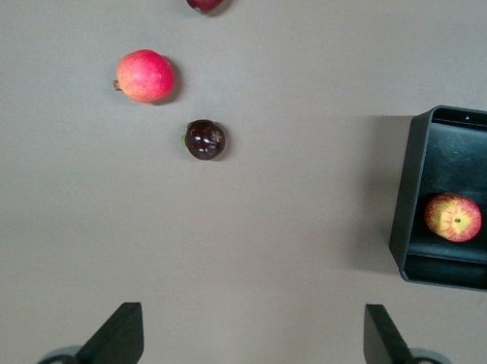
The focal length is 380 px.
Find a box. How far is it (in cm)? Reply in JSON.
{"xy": [409, 197], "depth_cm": 52.9}
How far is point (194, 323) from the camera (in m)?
0.648
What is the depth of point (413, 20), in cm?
56.3
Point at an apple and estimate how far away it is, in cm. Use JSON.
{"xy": [454, 217], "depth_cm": 53.7}
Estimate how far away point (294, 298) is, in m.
0.634
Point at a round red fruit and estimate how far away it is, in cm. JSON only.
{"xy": [146, 75], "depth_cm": 52.6}
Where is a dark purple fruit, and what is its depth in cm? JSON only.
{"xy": [205, 139], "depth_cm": 54.7}
